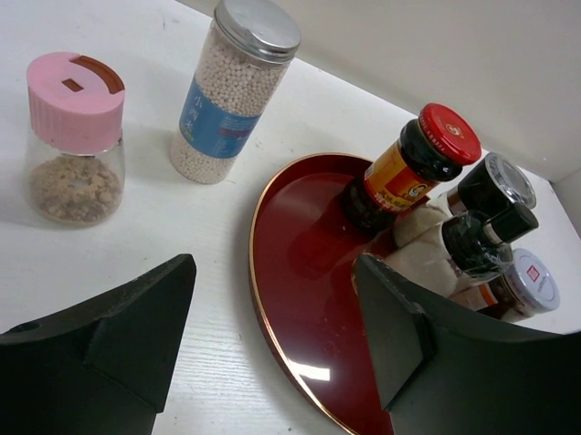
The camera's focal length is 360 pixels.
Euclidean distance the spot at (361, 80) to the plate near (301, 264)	393 mm
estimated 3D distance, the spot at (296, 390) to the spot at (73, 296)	171 mm
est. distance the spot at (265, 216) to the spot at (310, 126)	171 mm
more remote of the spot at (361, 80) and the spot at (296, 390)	The spot at (361, 80)
